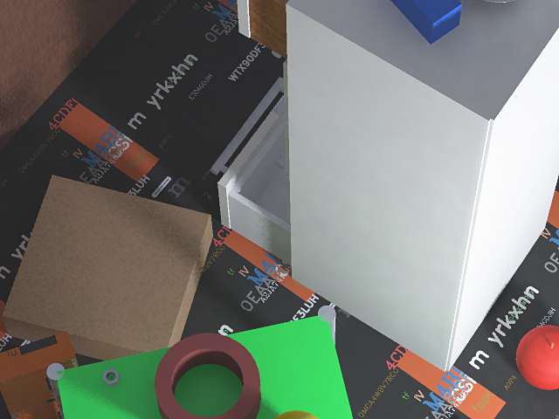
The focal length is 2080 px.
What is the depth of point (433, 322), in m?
2.37
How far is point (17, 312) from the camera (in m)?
2.45
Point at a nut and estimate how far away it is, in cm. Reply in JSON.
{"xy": [109, 373], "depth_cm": 223.3}
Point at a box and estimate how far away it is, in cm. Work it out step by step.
Location: (107, 271)
Edges: (24, 252), (193, 297)
Apparent size = sqrt((193 - 24)^2 + (297 - 252)^2) = 175 px
True size ≈ 20.8 cm
Distance from the camera = focal length * true size / apparent size = 2080 * 20.8 / 175 = 247.2 cm
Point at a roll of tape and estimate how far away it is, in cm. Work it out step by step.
Location: (208, 354)
Edges: (155, 376), (258, 376)
Apparent size = 258 - 155 = 103 px
True size ≈ 10.8 cm
Distance from the camera = focal length * true size / apparent size = 2080 * 10.8 / 103 = 218.1 cm
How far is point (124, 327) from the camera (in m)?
2.44
